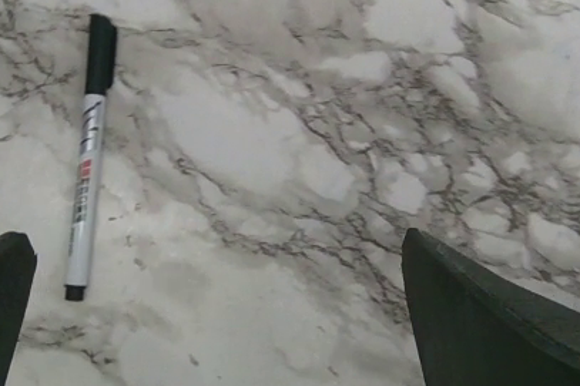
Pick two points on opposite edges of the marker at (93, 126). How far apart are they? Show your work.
Real span ≈ 13.9 cm
Edges: (78, 299), (104, 17)
Span in pixels = √((104 - 78)² + (299 - 17)²) = 283 px
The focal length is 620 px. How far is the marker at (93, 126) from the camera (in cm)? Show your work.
Depth = focal length · real span / span in pixels = 620 · 13.9 / 283 = 30.5 cm
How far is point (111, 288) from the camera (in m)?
0.299
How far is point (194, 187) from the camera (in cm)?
31.3
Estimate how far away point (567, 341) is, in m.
0.083
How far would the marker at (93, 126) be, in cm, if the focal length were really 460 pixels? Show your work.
Depth = focal length · real span / span in pixels = 460 · 13.9 / 283 = 22.6 cm
